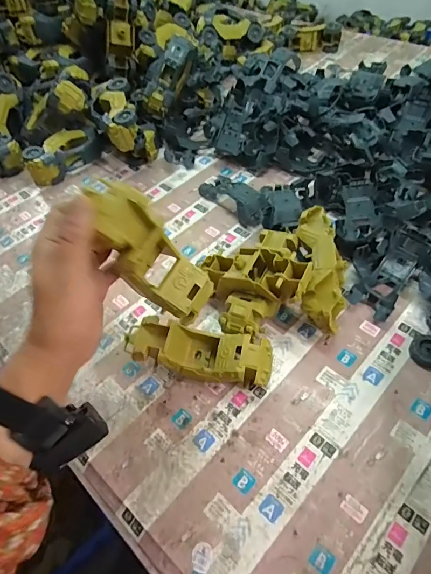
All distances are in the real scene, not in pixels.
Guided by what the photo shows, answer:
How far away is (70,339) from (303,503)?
0.920ft

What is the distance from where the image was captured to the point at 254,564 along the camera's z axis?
0.36 metres

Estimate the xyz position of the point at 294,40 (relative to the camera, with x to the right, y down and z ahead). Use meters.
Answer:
(0.209, -0.654, 1.022)

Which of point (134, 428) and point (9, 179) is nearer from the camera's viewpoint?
point (134, 428)

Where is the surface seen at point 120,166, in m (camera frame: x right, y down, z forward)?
(-0.189, -0.241, 0.773)

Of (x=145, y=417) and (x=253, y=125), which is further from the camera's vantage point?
(x=253, y=125)

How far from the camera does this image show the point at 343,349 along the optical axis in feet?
1.59

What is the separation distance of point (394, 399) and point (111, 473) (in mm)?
324

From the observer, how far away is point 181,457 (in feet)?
1.38

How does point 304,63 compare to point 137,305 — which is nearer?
point 137,305

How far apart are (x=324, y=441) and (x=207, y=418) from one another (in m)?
0.13

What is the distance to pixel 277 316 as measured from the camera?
522 mm

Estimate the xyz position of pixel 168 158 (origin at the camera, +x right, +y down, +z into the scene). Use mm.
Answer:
(-91, -249, 747)

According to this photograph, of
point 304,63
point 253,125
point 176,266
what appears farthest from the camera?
point 304,63

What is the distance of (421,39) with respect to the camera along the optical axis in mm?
1237

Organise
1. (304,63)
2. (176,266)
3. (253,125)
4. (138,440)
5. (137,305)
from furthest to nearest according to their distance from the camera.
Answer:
(304,63) → (253,125) → (137,305) → (138,440) → (176,266)

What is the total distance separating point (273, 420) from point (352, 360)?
125 mm

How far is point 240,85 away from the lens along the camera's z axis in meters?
0.84

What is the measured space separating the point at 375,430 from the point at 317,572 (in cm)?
15.0

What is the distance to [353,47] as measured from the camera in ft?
3.38

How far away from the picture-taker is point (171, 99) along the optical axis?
0.78 meters

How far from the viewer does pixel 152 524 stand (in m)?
0.39

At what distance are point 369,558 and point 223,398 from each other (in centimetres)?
20.4
